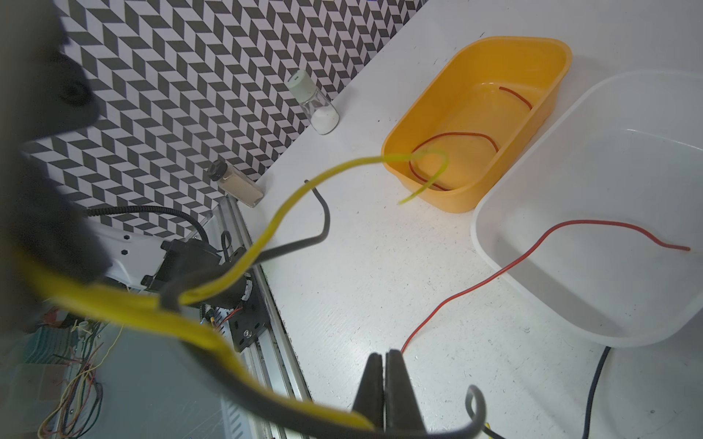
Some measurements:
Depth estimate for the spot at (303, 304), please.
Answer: Roughly 402 millimeters.
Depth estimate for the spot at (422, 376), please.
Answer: Roughly 279 millimeters.
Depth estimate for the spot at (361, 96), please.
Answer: Roughly 624 millimeters.
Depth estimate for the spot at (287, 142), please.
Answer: Roughly 677 millimeters.
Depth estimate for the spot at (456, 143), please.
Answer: Roughly 412 millimeters.
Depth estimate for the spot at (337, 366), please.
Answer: Roughly 330 millimeters.
